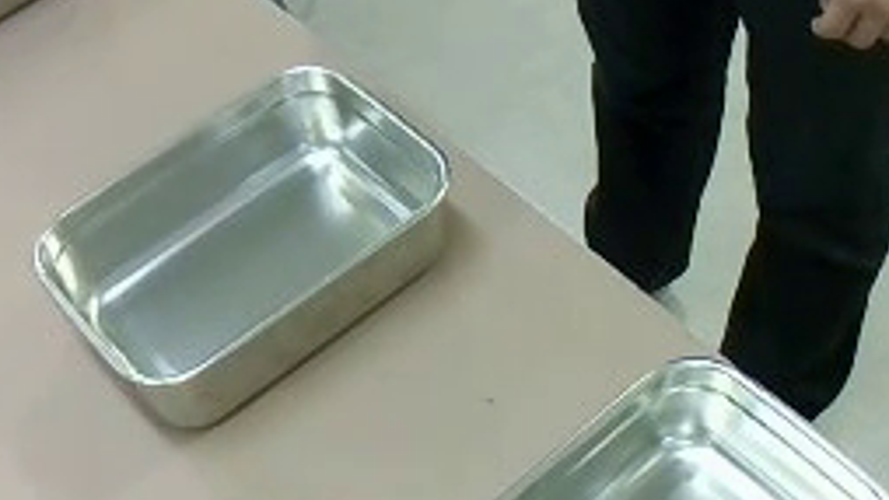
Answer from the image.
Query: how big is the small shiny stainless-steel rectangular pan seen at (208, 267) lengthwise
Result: 0.191 m
